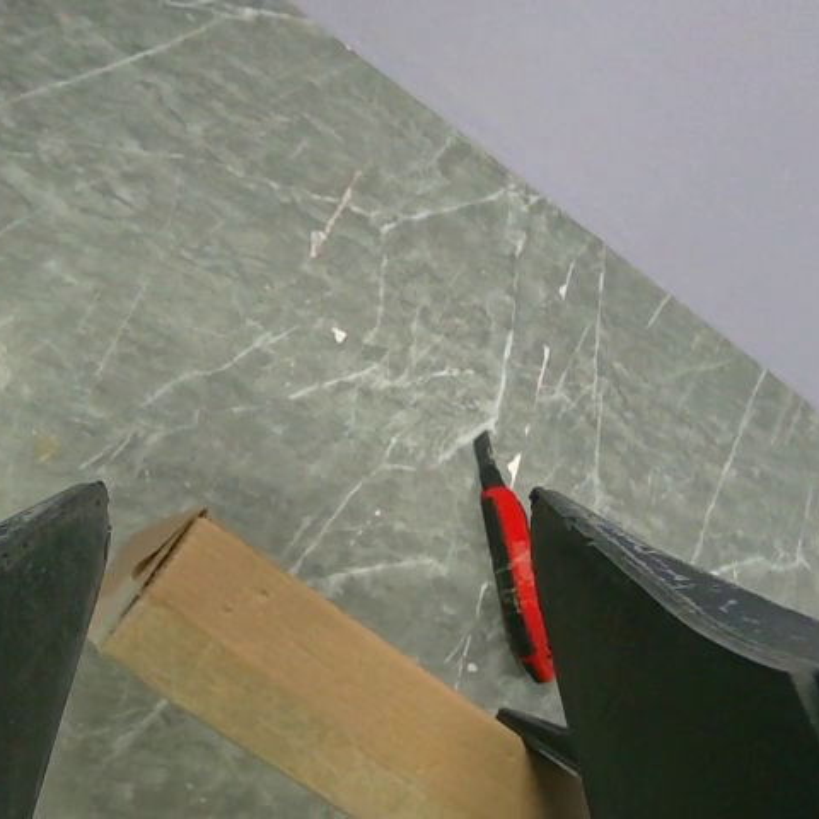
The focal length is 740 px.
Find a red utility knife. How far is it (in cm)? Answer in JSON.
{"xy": [505, 521], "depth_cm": 55.3}
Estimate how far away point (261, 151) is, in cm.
57.6
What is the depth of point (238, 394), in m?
0.502
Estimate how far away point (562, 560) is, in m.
0.126
